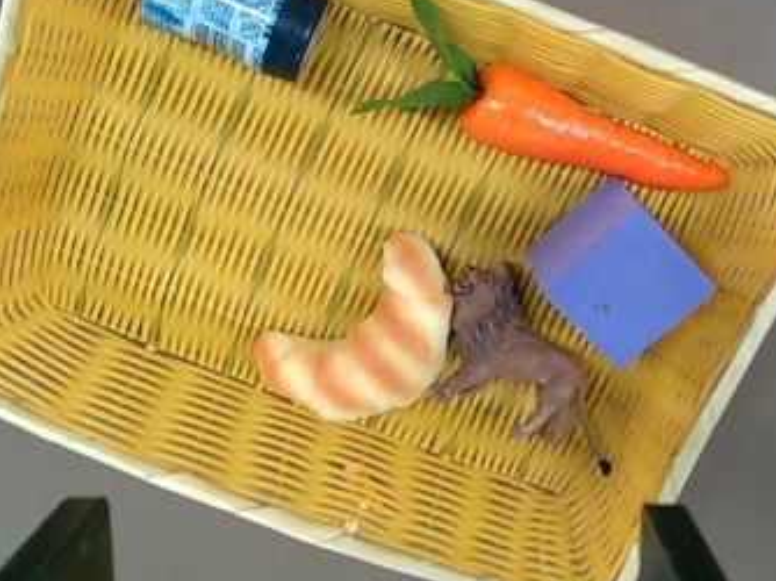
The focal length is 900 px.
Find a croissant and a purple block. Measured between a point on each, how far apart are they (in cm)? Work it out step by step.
Croissant: at (370, 373), depth ≈ 46.8 cm
Purple block: at (612, 268), depth ≈ 43.1 cm
Gap in the image plane ≈ 13.2 cm
Depth gap = 46.8 - 43.1 = 3.7 cm
Distance = sqrt(gap in the image plane^2 + depth gap^2) = sqrt(13.2^2 + 3.7^2) = 13.7 cm
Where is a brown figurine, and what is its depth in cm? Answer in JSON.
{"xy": [498, 345], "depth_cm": 47.2}
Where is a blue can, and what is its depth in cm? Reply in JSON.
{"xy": [256, 12], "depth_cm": 40.7}
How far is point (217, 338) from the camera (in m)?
0.499
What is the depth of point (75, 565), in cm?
13.4
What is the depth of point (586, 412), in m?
0.505
